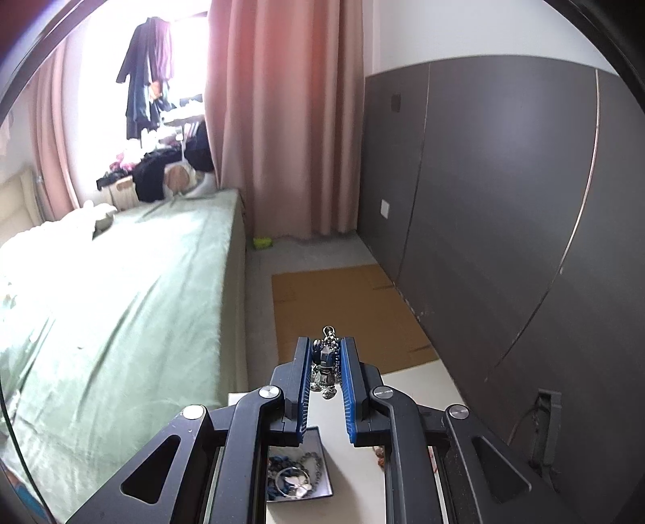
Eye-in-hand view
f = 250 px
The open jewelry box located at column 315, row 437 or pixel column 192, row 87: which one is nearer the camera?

It looks like the open jewelry box located at column 315, row 437 is nearer.

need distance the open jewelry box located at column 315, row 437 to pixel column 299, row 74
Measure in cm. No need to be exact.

Around 159 centimeters.

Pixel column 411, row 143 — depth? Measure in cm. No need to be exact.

Roughly 97 centimeters.

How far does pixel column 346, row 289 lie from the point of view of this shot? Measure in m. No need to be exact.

Depth: 1.35 meters.

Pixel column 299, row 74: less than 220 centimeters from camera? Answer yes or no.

Yes

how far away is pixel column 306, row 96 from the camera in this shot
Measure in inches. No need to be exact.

Estimated at 45 inches.

